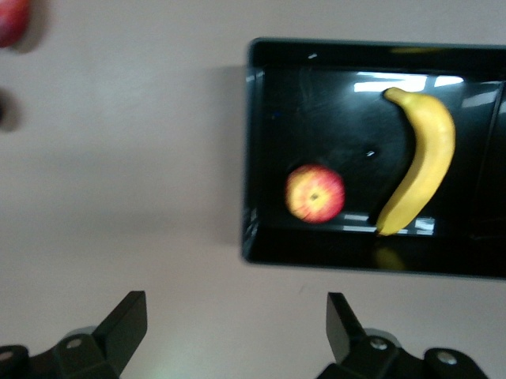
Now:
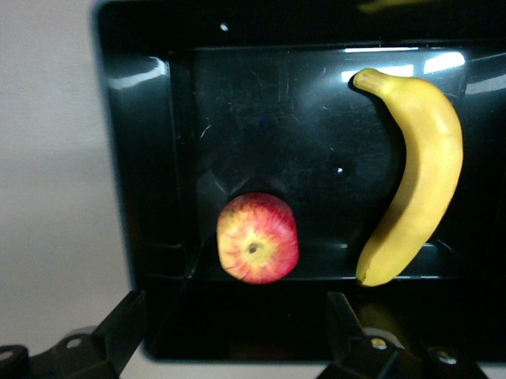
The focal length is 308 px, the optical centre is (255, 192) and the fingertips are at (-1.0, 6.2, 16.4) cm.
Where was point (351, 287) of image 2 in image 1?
[371, 236]
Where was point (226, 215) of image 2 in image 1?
[296, 176]
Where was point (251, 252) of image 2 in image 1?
[313, 199]
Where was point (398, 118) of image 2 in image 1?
[412, 121]
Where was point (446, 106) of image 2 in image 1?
[446, 115]
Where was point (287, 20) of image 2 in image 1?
[350, 54]
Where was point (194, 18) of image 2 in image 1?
[297, 50]
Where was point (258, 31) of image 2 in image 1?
[329, 58]
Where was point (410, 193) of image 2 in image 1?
[417, 170]
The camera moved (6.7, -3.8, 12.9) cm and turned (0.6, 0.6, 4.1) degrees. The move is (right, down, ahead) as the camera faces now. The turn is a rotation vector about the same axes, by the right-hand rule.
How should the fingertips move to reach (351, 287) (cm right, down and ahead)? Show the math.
Same point in image 1: (371, 236)
Lens distortion: small
With the camera's turn undone = (371, 236) rotated by (-0.6, -0.6, -4.1) degrees = (370, 231)
Shift in y = 231 - 287 = -56 px
Pixels from centre = 231 - 192 = 39 px
Depth = (focal length * move down - pixels from centre * move ahead) / shift = (308 * (-3.8) - 39 * 12.9) / (-56) = (-1170.4 - 503.1) / (-56) = -1673.5 / (-56) = 29.9 cm
Right of the camera: about 9.4 cm
Down from the camera: about 9.3 cm
Offset = (right, down, depth) - fingertips = (9.4, 9.3, 29.9) - (-1.0, 6.2, 16.4) = (10.4, 3.1, 13.5) cm
Between the fingers? no
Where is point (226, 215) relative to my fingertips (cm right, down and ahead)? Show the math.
Same point in image 1: (296, 176)
Lens distortion: small
With the camera's turn undone = (296, 176) rotated by (-0.6, -0.6, -4.1) degrees = (292, 176)
Shift in x = 292 - 226 = 66 px
Pixels from centre = 292 - 255 = 37 px
Depth = (focal length * move right - pixels from centre * move ahead) / shift = (308 * 6.7 - 37 * 12.9) / 66 = (2063.6 - 477.3) / 66 = 1586.3 / 66 = 24.0 cm
Right of the camera = (x - centre x) * depth / focal length = (226 - 255) * 24.0 / 308 = -2.3 cm
Down from the camera = (y - centre y) * depth / focal length = (215 - 192) * 24.0 / 308 = 1.8 cm
Offset = (right, down, depth) - fingertips = (-2.3, 1.8, 24.0) - (-1.0, 6.2, 16.4) = (-1.3, -4.4, 7.6) cm
Between the fingers? no
